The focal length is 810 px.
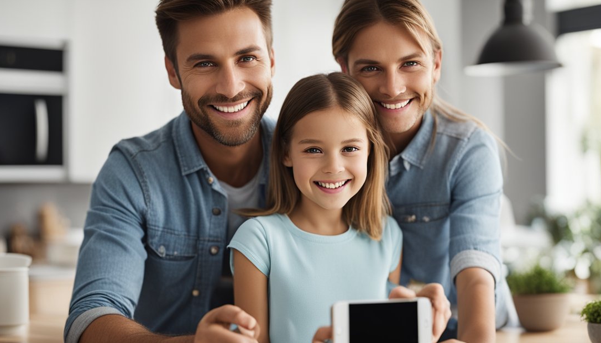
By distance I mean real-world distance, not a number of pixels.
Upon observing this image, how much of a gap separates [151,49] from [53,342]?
9.23 ft

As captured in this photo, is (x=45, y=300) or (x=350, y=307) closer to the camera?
(x=350, y=307)

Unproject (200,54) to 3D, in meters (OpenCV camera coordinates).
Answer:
(-0.20, -0.24, 1.65)

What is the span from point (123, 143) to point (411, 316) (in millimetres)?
827

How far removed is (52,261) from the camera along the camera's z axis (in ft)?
12.8

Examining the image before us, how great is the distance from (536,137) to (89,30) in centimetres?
303

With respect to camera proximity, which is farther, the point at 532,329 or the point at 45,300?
the point at 45,300

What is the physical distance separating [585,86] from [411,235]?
4.02 m

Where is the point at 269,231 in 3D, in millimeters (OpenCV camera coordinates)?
(-59, 113, 1523)

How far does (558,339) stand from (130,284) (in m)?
0.94

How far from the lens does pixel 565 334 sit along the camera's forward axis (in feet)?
6.06

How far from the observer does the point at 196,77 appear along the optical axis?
1669 millimetres

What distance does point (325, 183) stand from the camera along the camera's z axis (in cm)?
151

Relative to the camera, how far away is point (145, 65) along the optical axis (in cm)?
431

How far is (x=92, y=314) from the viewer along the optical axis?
1.44m

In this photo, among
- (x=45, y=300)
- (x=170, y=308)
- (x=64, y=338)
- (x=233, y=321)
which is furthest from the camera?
(x=45, y=300)

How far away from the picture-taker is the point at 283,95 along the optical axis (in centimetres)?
476

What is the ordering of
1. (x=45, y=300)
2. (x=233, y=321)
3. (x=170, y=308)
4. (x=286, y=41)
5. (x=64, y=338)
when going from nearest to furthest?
(x=233, y=321), (x=64, y=338), (x=170, y=308), (x=45, y=300), (x=286, y=41)

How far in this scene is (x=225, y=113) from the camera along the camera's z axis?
1.67 meters

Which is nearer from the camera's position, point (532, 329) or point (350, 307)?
point (350, 307)

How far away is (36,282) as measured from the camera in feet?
11.7

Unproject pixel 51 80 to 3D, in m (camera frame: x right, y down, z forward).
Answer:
(-1.23, -0.45, 3.97)

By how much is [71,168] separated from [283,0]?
1.61 meters
